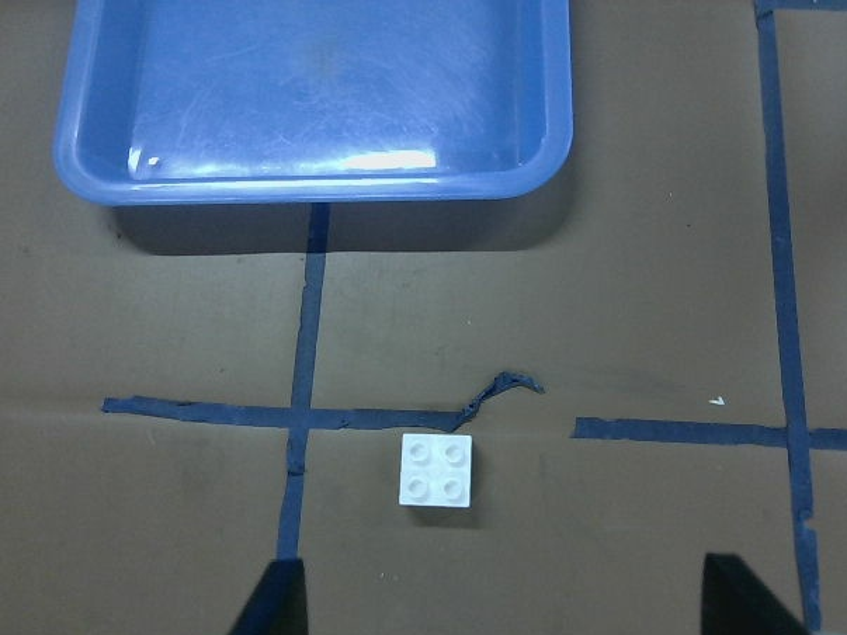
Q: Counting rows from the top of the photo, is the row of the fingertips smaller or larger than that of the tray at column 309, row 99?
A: Larger.
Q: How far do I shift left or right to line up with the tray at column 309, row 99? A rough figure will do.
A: 0.09 meters to the left.
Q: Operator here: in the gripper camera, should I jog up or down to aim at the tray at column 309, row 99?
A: Up.
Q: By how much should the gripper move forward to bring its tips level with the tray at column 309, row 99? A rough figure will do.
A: 0.22 meters.
